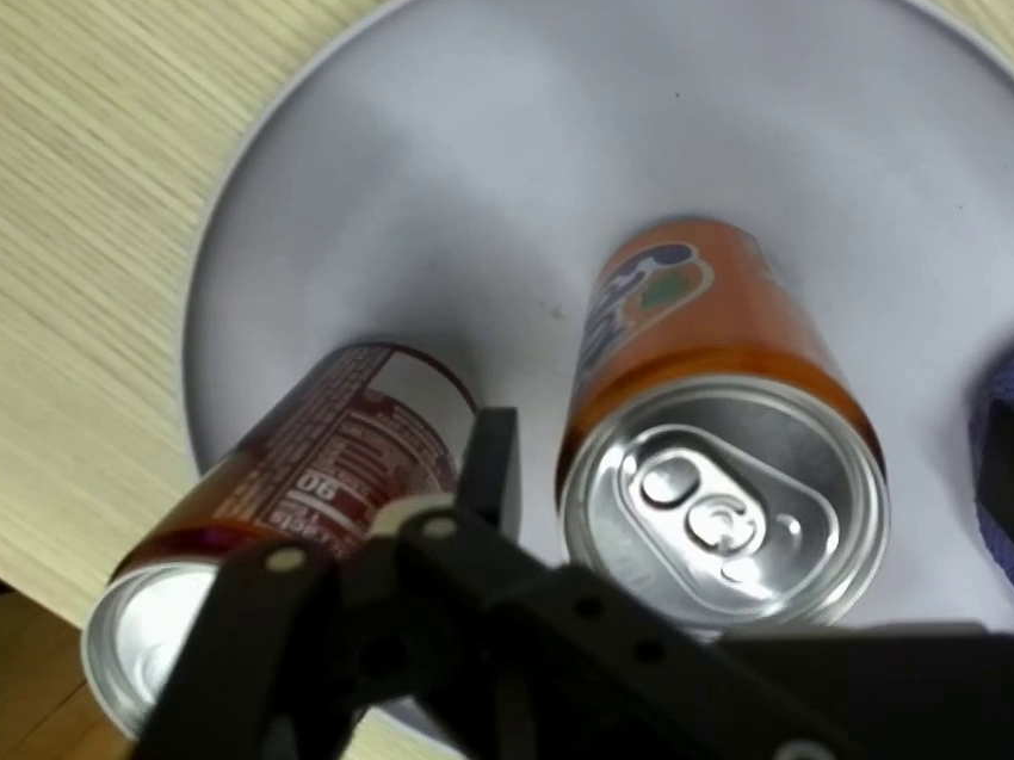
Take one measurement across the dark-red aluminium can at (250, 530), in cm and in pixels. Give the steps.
True size ≈ 10.9 cm
Opposite edges: (81, 659), (453, 376)
Apparent size = √((453 - 81)² + (659 - 376)²) = 467 px
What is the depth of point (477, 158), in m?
0.229
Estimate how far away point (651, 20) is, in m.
0.208
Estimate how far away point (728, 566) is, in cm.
14.6
